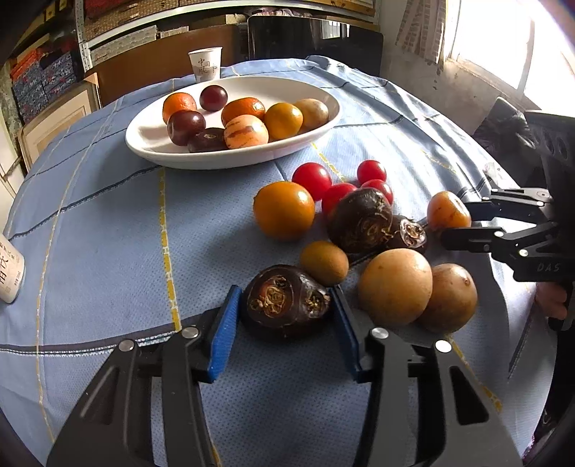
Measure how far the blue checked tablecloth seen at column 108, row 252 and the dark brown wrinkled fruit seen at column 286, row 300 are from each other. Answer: approx. 15 cm
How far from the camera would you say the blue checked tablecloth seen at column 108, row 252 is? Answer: approx. 14 cm
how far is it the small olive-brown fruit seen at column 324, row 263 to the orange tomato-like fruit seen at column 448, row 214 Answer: approx. 11 cm
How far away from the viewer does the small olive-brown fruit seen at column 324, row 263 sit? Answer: approx. 12 cm
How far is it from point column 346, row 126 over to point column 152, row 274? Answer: approx. 27 cm
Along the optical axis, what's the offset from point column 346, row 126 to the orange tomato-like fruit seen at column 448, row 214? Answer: approx. -13 cm
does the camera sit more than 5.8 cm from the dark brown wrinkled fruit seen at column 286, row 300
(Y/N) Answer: Y
